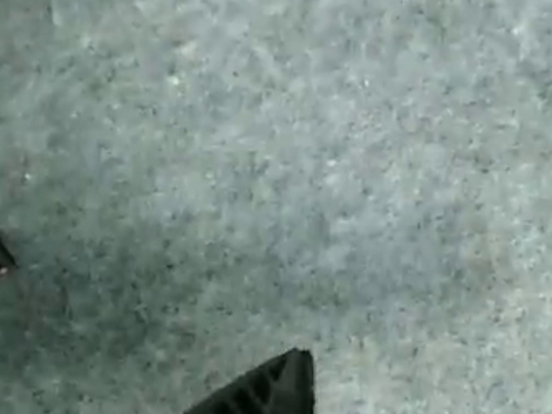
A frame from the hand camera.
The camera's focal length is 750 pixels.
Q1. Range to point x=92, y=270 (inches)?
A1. approximately 7.3 inches

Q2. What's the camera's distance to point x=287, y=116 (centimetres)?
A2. approximately 18.5 centimetres

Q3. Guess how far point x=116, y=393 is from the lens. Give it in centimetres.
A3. approximately 18.4 centimetres

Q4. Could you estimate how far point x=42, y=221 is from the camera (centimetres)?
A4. approximately 18.9 centimetres

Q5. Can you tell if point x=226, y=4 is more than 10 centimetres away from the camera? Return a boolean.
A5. true

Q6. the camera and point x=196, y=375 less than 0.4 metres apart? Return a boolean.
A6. true

